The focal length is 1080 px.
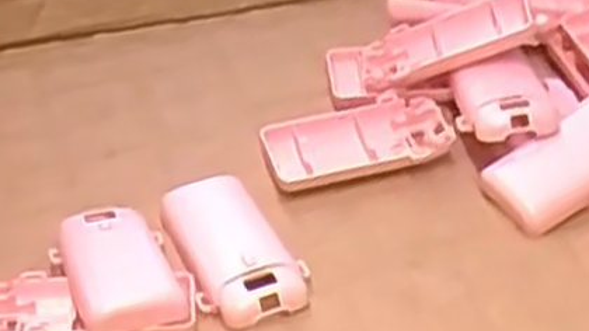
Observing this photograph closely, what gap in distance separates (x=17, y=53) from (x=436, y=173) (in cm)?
24.4

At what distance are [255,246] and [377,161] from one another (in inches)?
3.56

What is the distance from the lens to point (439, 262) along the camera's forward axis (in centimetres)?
50.0

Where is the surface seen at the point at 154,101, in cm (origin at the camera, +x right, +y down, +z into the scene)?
(-7.5, -3.4, 58.0)

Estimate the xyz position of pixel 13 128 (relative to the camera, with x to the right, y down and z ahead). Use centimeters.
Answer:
(-15.0, -2.0, 57.6)

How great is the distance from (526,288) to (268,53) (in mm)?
227

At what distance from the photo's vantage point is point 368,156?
54.3 centimetres

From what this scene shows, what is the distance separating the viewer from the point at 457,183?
1.781 ft

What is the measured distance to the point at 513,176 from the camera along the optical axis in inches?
20.74

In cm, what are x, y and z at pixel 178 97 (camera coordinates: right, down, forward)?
(-6.3, -3.7, 59.1)

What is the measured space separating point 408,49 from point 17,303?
0.254 meters

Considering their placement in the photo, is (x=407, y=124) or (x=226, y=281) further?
(x=407, y=124)

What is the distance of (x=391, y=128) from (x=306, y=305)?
12.5cm

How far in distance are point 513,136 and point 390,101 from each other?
7.3cm

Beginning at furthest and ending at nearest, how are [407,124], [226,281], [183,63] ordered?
1. [183,63]
2. [407,124]
3. [226,281]

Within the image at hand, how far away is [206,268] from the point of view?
0.487m

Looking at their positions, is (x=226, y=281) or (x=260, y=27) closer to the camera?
(x=226, y=281)

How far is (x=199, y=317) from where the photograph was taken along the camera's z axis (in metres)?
0.472

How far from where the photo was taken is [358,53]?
0.606m

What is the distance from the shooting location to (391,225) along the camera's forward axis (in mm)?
523

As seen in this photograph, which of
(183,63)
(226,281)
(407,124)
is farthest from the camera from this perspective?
(183,63)

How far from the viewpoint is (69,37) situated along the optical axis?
2.071ft
